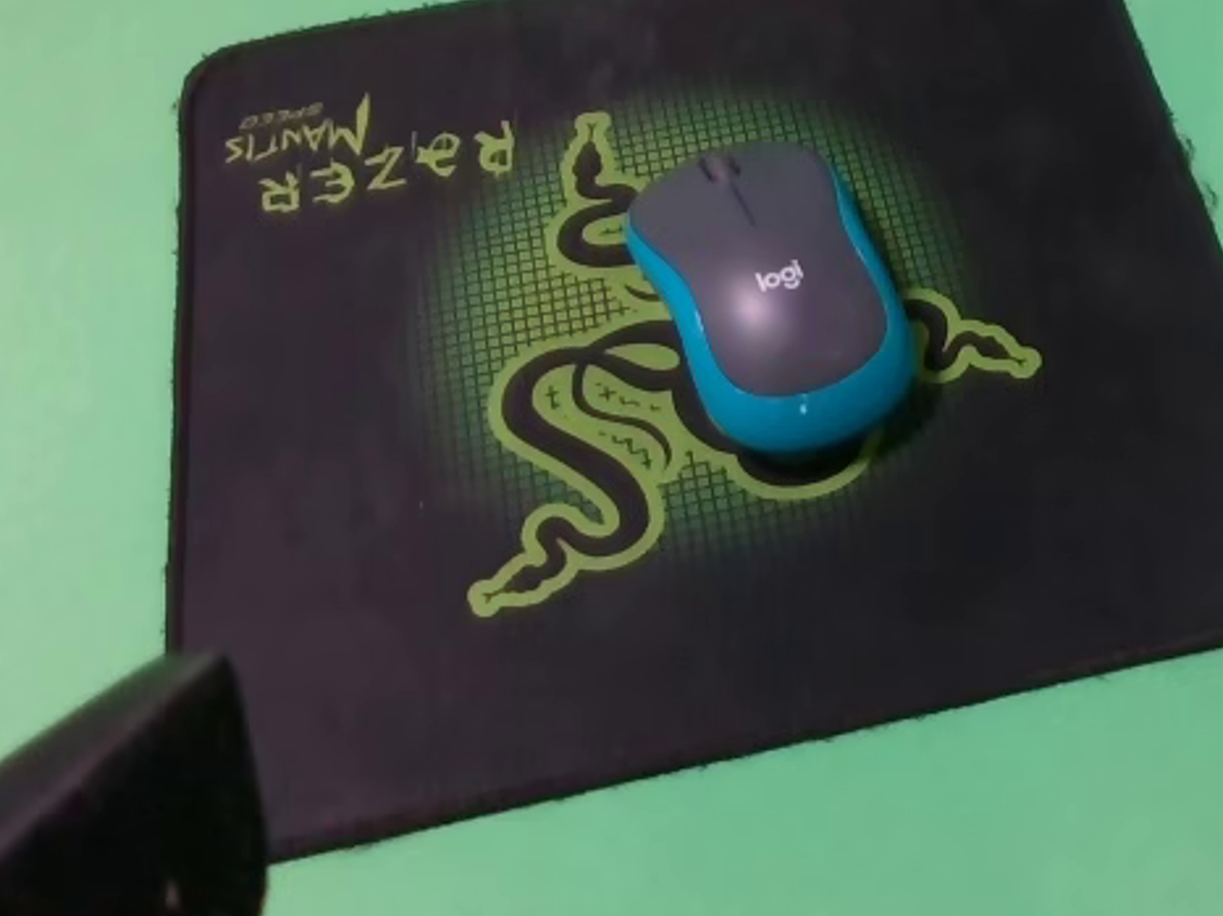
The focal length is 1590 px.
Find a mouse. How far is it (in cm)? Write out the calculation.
Location: (751, 245)
Opposite edges: (681, 343), (875, 249)
Apparent size = sqrt((875 - 681)**2 + (343 - 249)**2) = 216 px
Actual size ~ 5.1 cm
Distance from the camera = focal length * actual size / apparent size = 1590 * 5.1 / 216 = 37.5 cm
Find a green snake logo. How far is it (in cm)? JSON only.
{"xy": [594, 405], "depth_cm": 39.2}
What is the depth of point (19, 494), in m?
0.391
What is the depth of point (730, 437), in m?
0.373
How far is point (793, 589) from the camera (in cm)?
36.3
